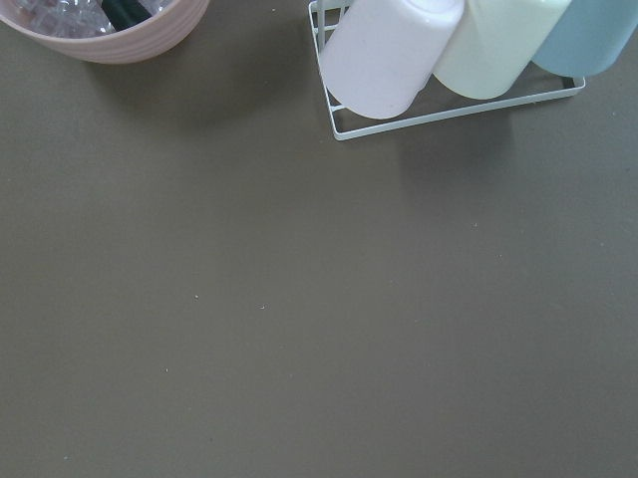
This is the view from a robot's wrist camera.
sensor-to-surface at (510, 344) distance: 0.39 meters.
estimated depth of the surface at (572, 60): 0.32 meters.
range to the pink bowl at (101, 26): 0.39 meters.
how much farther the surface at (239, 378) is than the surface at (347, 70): 0.08 meters.
